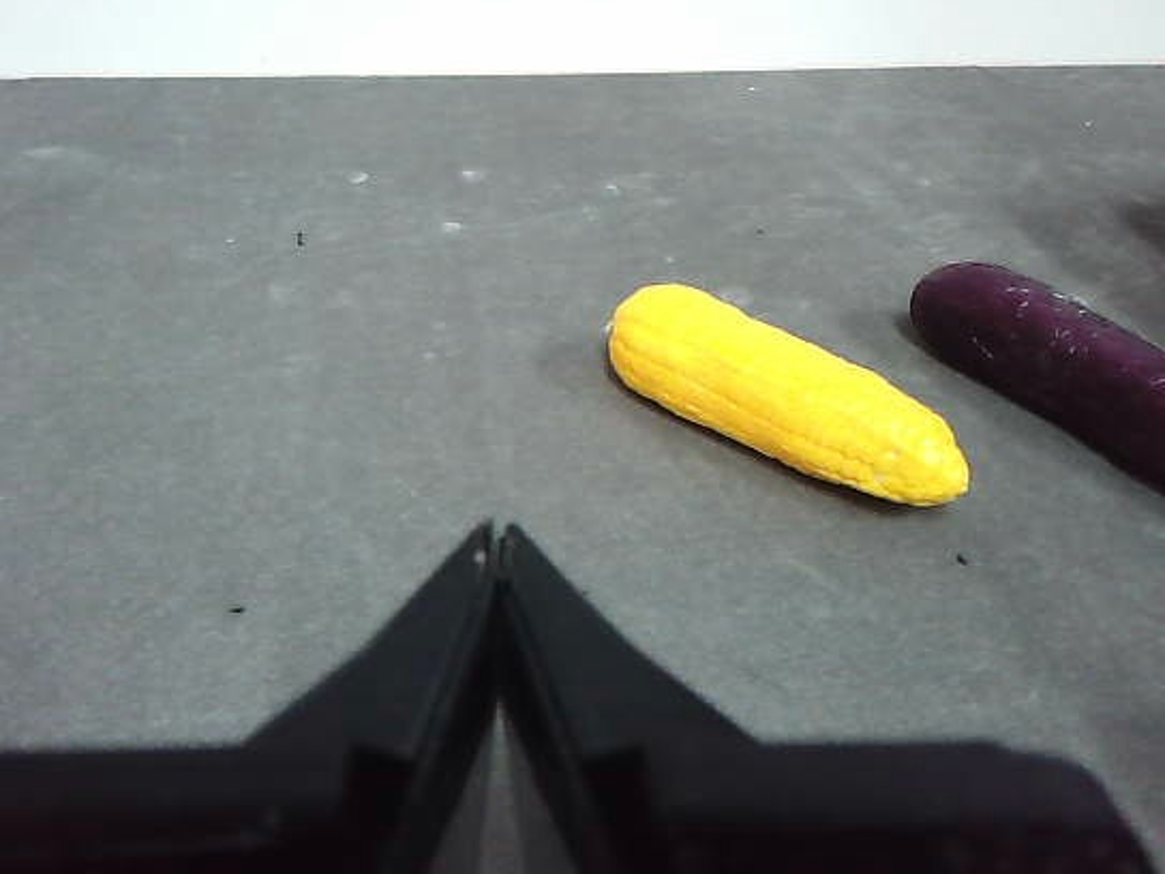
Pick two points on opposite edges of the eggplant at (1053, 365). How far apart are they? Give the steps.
Actual span ≈ 4.3 cm
Edges: (1027, 410), (1087, 309)
Span in pixels = √((1087 - 1027)² + (410 - 309)²) = 117 px
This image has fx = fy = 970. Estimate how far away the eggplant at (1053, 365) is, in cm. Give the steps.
Depth = focal length × actual span / span in pixels = 970 × 4.3 / 117 = 35.6 cm
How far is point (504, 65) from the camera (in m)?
0.72
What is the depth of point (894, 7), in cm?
73.1
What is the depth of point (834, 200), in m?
0.54
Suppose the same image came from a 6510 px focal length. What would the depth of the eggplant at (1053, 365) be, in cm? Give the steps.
Depth = focal length × actual span / span in pixels = 6510 × 4.3 / 117 = 239.3 cm
